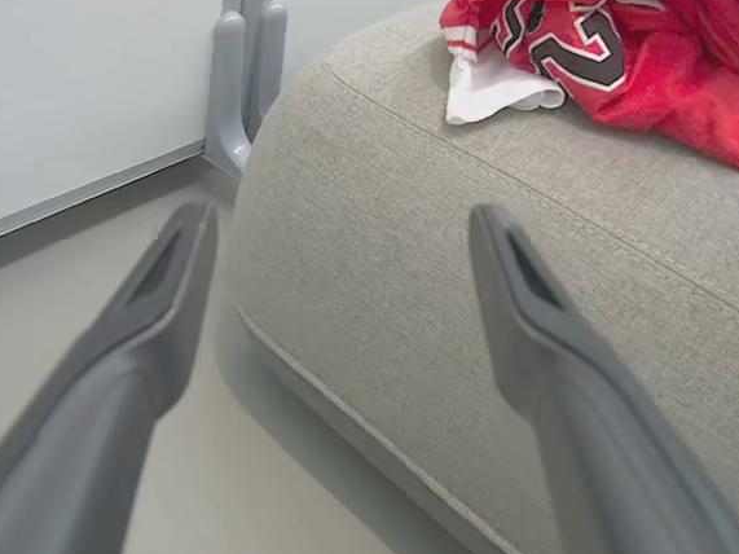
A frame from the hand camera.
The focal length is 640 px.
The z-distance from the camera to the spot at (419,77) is 390 millimeters.
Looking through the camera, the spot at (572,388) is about 77 millimeters away.
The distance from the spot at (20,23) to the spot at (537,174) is 419 millimeters.
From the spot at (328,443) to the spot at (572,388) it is 519 millimeters.
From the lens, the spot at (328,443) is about 576 millimeters away.
